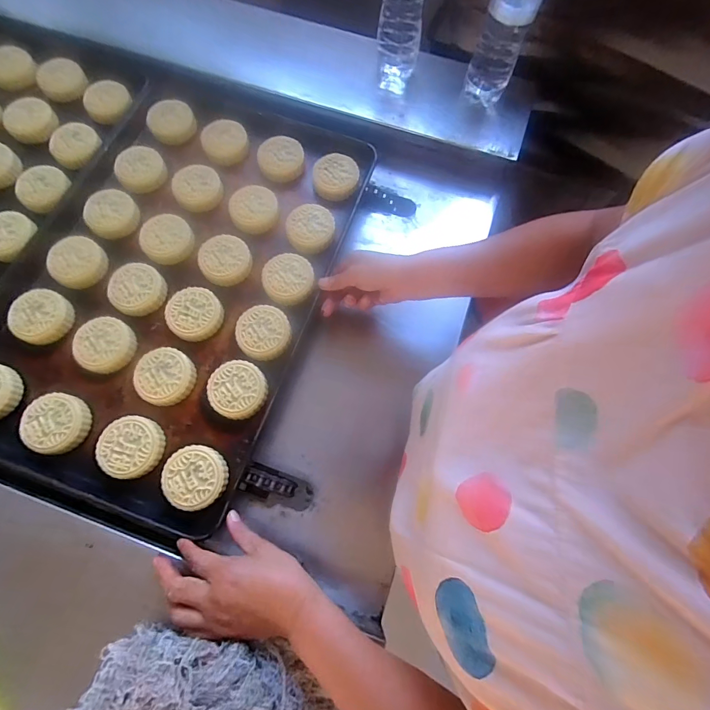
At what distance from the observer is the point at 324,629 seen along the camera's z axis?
354 millimetres

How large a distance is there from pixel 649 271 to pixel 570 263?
20.6 cm

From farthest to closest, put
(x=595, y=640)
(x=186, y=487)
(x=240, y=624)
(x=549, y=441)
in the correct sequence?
(x=186, y=487)
(x=240, y=624)
(x=549, y=441)
(x=595, y=640)

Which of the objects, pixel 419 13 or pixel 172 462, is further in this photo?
pixel 419 13

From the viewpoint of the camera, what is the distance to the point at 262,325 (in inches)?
20.11

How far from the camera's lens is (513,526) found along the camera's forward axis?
22.6 cm

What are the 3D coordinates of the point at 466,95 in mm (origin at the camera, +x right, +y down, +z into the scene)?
(177, -416, 618)

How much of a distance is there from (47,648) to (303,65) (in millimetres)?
888

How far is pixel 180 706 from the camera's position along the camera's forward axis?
1.097 feet

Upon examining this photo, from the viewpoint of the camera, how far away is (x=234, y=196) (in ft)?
1.858

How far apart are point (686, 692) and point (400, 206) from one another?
1.955 ft

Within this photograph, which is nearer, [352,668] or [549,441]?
[549,441]

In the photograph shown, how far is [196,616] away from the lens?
374 mm

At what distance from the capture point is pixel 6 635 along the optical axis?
0.422 metres

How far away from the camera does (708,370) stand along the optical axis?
0.177 meters

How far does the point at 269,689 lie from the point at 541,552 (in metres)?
0.316

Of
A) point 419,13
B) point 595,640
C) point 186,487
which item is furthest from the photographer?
point 419,13

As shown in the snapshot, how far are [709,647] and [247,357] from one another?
46.9 centimetres

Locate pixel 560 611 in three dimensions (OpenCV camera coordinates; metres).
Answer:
(0.097, 0.121, 0.192)

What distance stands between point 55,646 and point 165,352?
13.41 inches

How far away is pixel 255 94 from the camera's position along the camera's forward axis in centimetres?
60.5

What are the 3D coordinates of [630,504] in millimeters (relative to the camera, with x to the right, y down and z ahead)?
(130, 70, 189)

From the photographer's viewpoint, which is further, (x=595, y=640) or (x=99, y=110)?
(x=99, y=110)
